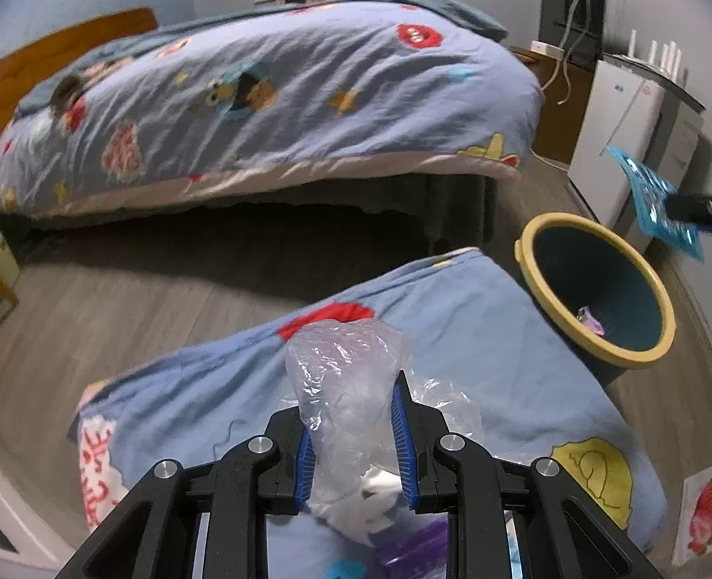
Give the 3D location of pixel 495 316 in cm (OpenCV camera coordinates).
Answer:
(14.7, 2.8, 31.2)

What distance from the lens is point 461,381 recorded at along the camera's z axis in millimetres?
268

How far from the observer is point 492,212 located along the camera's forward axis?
0.574 metres

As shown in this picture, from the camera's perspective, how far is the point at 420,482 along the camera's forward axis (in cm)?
6.2

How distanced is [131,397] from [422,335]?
0.292 m

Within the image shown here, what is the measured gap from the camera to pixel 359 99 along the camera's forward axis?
0.426 m

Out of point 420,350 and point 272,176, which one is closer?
point 420,350

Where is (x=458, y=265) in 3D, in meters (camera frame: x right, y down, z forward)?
(0.120, -0.029, 0.359)

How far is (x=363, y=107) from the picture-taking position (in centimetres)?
42.8

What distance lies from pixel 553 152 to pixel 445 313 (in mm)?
1388

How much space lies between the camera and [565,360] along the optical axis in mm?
271

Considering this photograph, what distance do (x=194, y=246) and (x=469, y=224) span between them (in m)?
0.668

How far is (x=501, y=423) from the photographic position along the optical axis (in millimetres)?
238

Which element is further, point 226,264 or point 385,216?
point 385,216

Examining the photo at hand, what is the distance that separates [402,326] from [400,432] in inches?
8.75

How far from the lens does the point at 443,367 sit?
27.8cm
